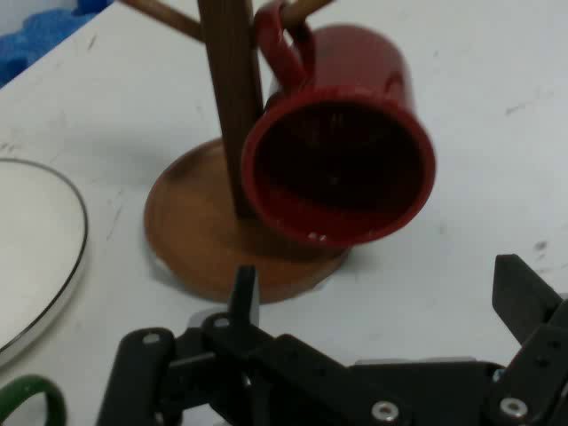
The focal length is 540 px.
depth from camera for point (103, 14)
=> 58.9 centimetres
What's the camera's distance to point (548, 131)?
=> 42.2 centimetres
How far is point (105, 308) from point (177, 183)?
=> 9.8 centimetres
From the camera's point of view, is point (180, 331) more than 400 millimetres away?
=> No
